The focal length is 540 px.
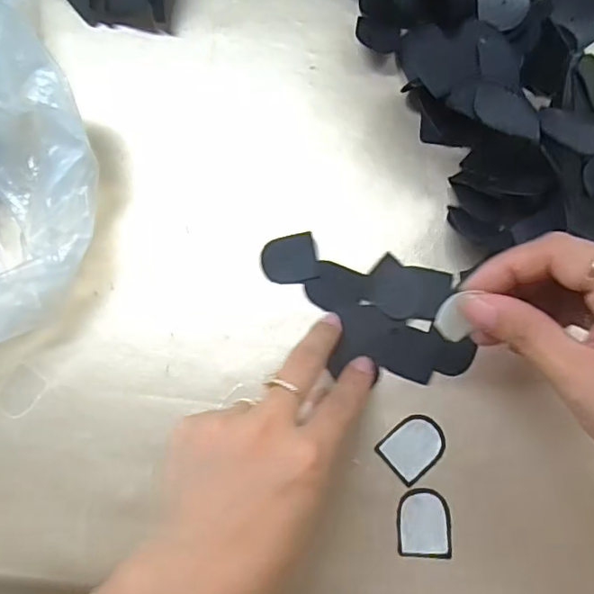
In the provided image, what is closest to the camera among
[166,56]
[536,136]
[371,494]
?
[536,136]

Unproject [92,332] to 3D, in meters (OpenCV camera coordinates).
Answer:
(-0.121, 0.021, 0.319)

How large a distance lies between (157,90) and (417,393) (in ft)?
0.80

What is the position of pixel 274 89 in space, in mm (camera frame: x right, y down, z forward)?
(-14, -130, 340)

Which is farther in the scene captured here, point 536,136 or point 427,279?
point 427,279

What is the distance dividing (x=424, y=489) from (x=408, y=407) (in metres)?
0.04

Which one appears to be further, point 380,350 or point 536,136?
point 380,350

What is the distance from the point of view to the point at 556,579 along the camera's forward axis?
0.28 metres

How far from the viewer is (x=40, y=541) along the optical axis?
11.96 inches

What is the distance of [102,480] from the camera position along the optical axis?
0.30m

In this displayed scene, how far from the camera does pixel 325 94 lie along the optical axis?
0.34 m

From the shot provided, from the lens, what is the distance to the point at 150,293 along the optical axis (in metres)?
0.32

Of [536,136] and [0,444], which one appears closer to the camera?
[536,136]

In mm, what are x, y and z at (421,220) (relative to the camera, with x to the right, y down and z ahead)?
(70, -43, 303)

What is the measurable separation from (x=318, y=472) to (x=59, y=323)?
0.18 meters

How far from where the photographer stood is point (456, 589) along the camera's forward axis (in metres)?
0.28

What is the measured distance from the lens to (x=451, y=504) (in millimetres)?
287

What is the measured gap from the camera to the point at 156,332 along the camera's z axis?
315mm

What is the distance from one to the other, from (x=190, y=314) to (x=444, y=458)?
16.3 cm

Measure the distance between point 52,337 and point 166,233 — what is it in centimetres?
9.1

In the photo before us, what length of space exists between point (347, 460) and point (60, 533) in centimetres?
16.5

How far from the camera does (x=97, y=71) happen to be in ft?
1.13

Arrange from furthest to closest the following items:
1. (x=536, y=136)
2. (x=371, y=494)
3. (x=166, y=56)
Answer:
1. (x=166, y=56)
2. (x=371, y=494)
3. (x=536, y=136)
